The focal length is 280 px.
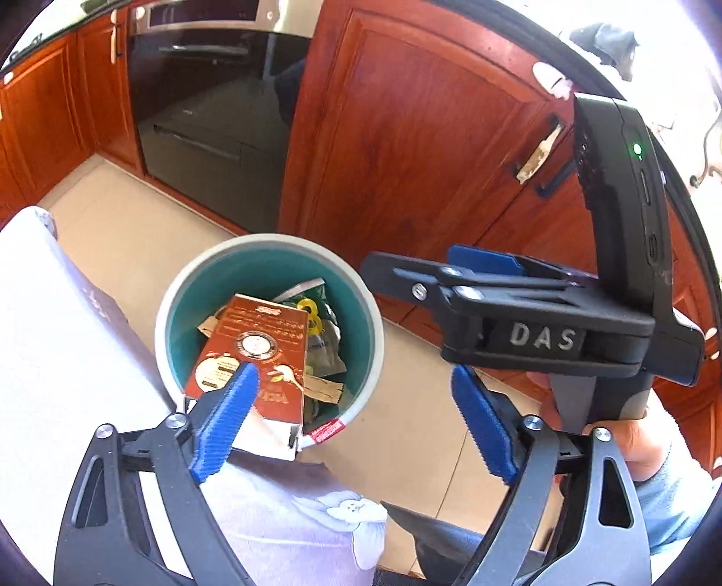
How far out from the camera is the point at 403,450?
0.623 m

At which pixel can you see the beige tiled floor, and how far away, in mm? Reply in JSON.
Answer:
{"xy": [135, 234], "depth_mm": 693}

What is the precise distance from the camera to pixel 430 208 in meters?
0.424

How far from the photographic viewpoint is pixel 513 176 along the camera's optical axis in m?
0.315

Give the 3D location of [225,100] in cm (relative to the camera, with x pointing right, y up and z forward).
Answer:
(-24.5, 36.8, 39.6)

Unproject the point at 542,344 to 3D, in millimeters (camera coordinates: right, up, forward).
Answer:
(59, -16, 71)

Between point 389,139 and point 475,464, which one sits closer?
point 389,139

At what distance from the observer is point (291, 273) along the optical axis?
34.7 cm

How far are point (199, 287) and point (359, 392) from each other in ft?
0.686

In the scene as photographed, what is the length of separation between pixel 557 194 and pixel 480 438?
373 millimetres

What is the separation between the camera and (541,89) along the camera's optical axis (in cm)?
20.7

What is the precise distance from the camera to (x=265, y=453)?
17.7 cm

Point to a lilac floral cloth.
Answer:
(67, 361)

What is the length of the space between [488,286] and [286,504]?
0.579ft

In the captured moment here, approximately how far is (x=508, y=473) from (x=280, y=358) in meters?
0.231

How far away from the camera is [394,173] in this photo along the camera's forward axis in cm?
40.3

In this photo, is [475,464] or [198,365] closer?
[198,365]

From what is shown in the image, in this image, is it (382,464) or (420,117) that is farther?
(382,464)

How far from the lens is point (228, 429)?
81 mm
